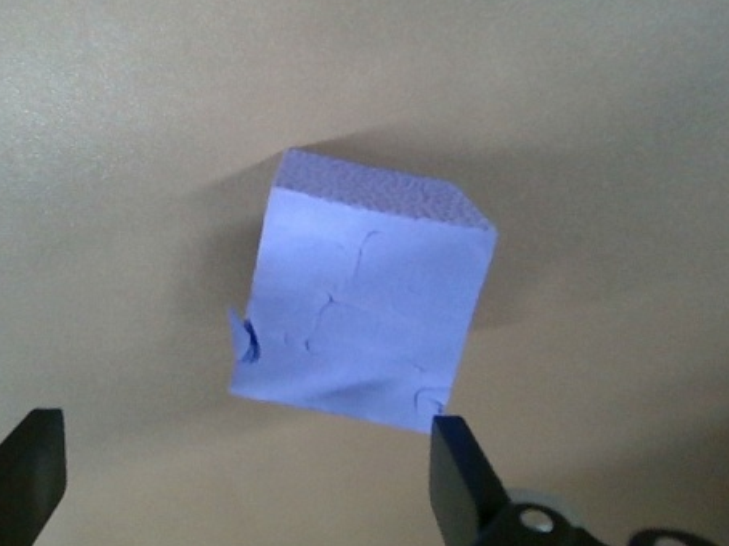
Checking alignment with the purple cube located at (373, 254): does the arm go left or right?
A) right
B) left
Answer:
A
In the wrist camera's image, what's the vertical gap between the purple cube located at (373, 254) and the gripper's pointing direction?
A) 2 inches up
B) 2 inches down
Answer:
A
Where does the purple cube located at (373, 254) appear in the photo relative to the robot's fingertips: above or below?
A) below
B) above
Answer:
B
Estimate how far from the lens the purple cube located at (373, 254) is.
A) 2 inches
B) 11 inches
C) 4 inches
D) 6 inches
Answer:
D
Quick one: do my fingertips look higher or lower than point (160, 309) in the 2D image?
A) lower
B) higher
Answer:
A
